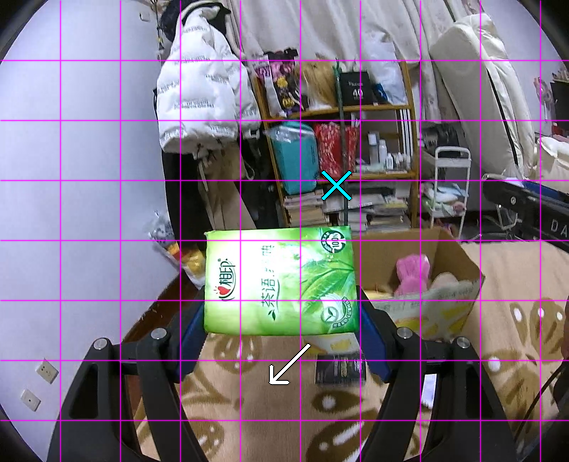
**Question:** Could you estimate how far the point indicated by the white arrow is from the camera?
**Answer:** ~10.0 inches.

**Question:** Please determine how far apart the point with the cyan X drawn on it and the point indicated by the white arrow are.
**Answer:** ~36.6 inches.

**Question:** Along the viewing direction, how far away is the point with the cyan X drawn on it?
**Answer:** ~40.5 inches.

